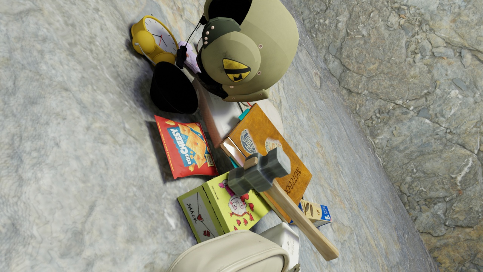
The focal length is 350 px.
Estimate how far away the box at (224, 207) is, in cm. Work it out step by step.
Edges: (190, 226), (258, 194)
Physical size ≈ 15.7 cm
Size in pixels = √((258 − 190)² + (226 − 194)²) = 75 px
Distance from the camera = focal length × physical size / size in pixels = 350 × 15.7 / 75 = 73.3 cm
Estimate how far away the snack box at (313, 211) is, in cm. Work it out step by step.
Edges: (303, 199), (325, 224)
Physical size ≈ 10.2 cm
Size in pixels = √((325 − 303)² + (224 − 199)²) = 33 px
Distance from the camera = focal length × physical size / size in pixels = 350 × 10.2 / 33 = 108.2 cm
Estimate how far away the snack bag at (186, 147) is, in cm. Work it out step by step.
Edges: (156, 115), (176, 178)
Physical size ≈ 13.6 cm
Size in pixels = √((176 − 156)² + (178 − 115)²) = 66 px
Distance from the camera = focal length × physical size / size in pixels = 350 × 13.6 / 66 = 72.1 cm
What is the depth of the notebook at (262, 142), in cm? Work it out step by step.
Edges: (238, 123), (301, 199)
Physical size ≈ 22.3 cm
Size in pixels = √((301 − 238)² + (199 − 123)²) = 99 px
Distance from the camera = focal length × physical size / size in pixels = 350 × 22.3 / 99 = 78.8 cm
